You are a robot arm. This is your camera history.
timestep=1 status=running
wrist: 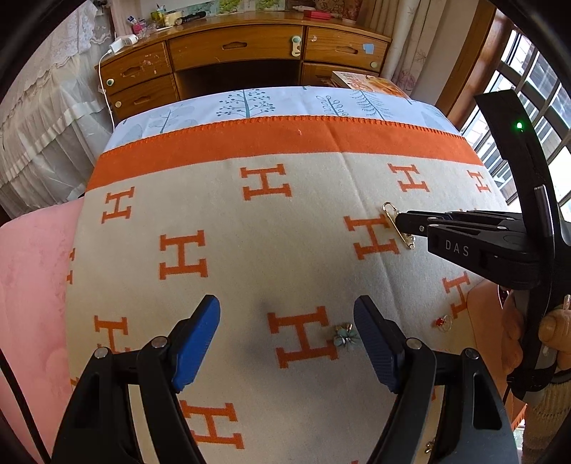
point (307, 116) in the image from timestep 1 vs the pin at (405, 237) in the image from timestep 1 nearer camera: the pin at (405, 237) in the image from timestep 1
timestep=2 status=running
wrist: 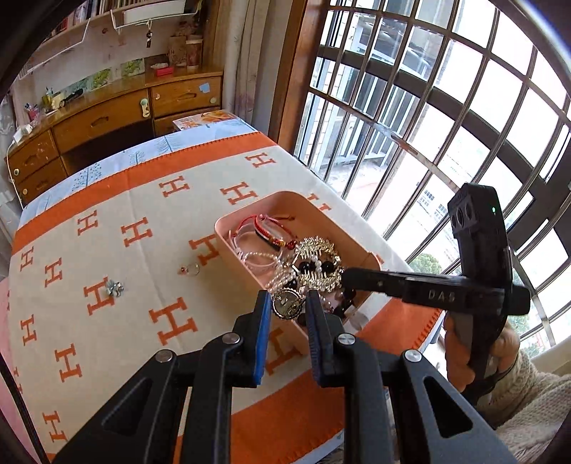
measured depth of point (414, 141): 49.9 centimetres
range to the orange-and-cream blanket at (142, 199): 30.5 centimetres
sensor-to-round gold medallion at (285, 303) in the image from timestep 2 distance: 12.6 centimetres
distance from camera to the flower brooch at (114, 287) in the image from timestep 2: 20.8 centimetres
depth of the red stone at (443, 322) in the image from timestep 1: 15.7 centimetres
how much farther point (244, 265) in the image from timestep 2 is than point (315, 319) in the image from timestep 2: 12.3 centimetres
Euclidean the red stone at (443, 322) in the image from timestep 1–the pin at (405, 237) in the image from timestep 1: 9.3 centimetres
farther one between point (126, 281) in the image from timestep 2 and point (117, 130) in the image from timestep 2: point (117, 130) in the image from timestep 2
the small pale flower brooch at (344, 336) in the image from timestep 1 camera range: 15.6 centimetres
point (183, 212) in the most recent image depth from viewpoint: 30.3 centimetres
